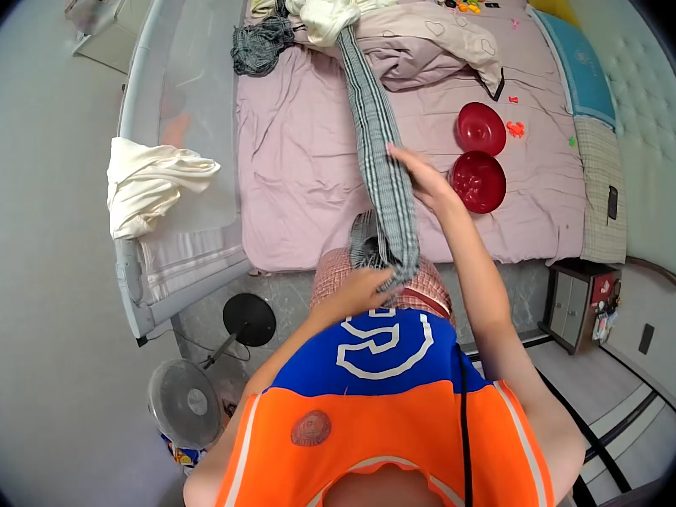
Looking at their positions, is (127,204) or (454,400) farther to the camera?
(127,204)

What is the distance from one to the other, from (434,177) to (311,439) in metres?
0.377

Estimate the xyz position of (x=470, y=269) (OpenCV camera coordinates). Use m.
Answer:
(0.212, 0.025, 0.379)

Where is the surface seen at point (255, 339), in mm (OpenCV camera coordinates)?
(-502, 526, 1485)

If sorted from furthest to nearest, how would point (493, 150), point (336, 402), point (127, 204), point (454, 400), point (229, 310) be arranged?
point (229, 310) > point (493, 150) > point (127, 204) > point (336, 402) > point (454, 400)

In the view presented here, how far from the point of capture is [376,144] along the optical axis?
1.421ft

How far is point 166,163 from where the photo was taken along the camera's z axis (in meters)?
0.426

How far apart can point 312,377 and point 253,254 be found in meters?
0.734

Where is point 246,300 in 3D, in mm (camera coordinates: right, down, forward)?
(-555, 285, 1498)

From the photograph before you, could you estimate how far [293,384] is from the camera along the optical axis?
0.835ft

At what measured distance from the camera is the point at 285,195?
2.934ft

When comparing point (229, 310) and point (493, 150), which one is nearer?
point (493, 150)

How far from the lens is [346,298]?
0.383 metres

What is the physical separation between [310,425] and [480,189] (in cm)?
89.2

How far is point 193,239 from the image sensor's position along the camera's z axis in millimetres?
616

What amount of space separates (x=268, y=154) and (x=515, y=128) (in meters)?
0.996

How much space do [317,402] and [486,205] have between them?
866mm

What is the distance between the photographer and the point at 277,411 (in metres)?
0.219

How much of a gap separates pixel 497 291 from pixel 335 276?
37.7cm

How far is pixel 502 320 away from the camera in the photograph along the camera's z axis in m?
0.330

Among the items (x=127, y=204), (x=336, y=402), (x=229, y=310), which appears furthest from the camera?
(x=229, y=310)

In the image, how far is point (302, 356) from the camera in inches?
11.97
